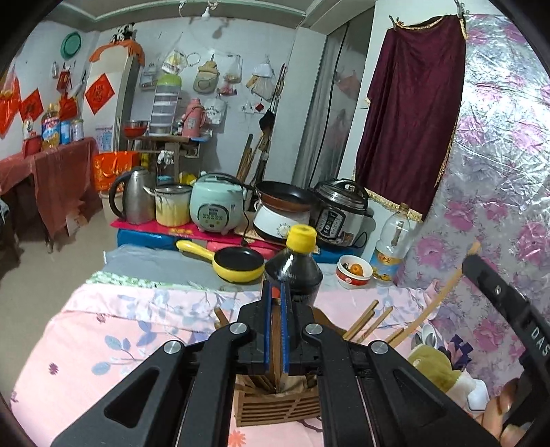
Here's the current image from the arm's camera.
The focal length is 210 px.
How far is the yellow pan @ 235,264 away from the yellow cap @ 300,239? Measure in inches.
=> 14.6 inches
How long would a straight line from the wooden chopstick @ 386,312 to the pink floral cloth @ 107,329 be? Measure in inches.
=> 18.7 inches
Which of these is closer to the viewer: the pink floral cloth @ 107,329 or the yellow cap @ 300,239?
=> the yellow cap
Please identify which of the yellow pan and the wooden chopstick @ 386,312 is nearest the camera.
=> the wooden chopstick
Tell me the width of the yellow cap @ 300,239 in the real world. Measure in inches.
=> 1.3 inches
